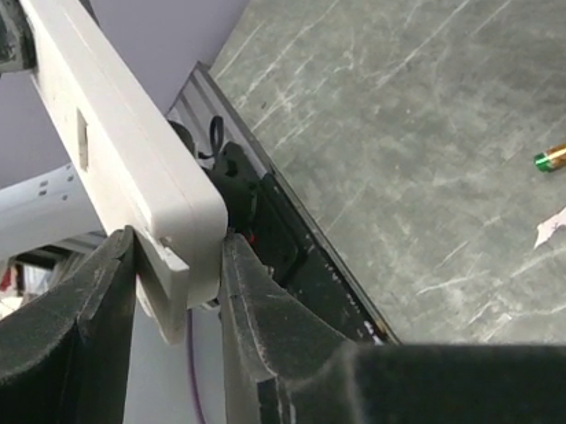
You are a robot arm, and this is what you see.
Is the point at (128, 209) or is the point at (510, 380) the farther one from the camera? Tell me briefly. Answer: The point at (128, 209) is farther.
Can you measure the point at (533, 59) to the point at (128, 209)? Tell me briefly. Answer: Just about 32.8 cm.
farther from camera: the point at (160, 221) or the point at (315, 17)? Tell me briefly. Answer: That's the point at (315, 17).
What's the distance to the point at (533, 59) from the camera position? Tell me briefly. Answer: 38.9 cm or so.
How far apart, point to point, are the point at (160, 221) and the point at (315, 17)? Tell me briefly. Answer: My estimate is 51.4 cm.
